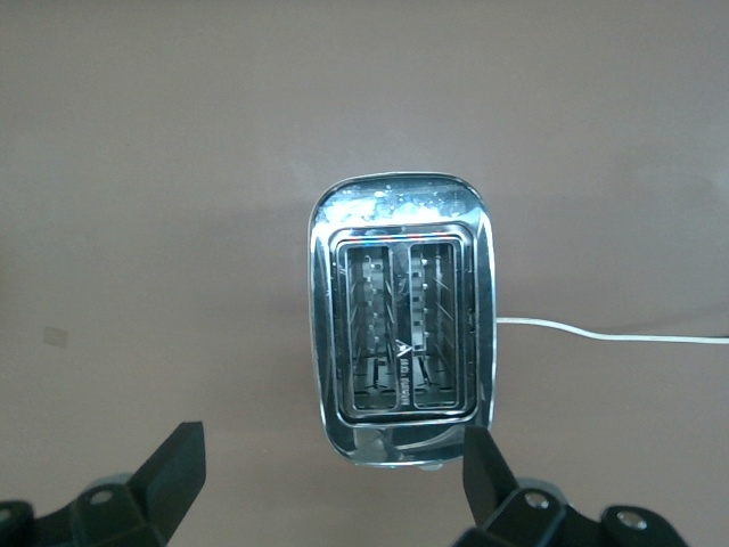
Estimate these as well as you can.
TCP advance needed to reach the toaster = 8 inches
